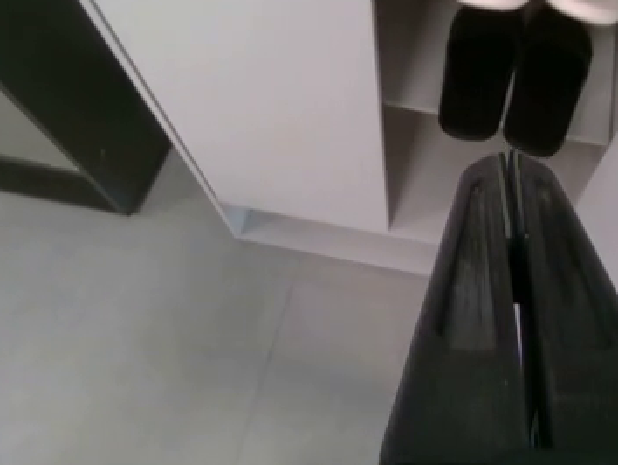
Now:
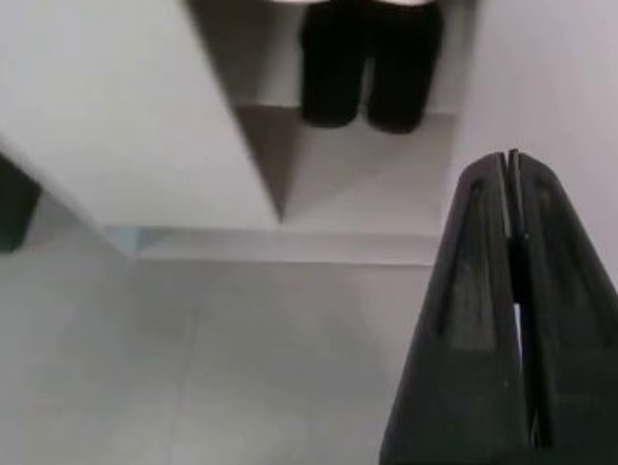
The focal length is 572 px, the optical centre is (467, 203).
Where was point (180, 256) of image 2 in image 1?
[282, 245]
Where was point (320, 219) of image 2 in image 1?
[427, 230]
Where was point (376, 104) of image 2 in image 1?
[518, 122]
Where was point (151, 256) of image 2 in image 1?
[254, 240]
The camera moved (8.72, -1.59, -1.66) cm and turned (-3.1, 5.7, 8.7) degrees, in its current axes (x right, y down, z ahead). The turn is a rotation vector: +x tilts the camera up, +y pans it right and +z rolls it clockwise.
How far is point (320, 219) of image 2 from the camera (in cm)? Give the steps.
Same point in image 1: (427, 230)
Lens distortion: small
With the camera's turn undone = (427, 230) rotated by (3.1, -5.7, -8.7) degrees = (372, 209)
Parallax in x = 372 − 320 = 52 px
Pixels from centre = 372 − 467 = -95 px
Depth = (focal length × move right − pixels from centre × move ahead) / parallax = (572 × 8.72 − (-95) × (-1.66)) / 52 = (4987.84 − 157.7) / 52 = 4830.14 / 52 = 92.9 cm
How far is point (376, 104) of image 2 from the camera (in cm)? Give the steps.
Same point in image 1: (518, 122)
Lens distortion: small
With the camera's turn undone = (518, 122) rotated by (3.1, -5.7, -8.7) degrees = (446, 88)
Parallax in x = 446 − 376 = 70 px
Pixels from centre = 446 − 467 = -21 px
Depth = (focal length × move right − pixels from centre × move ahead) / parallax = (572 × 8.72 − (-21) × (-1.66)) / 70 = (4987.84 − 34.86) / 70 = 4952.98 / 70 = 70.8 cm
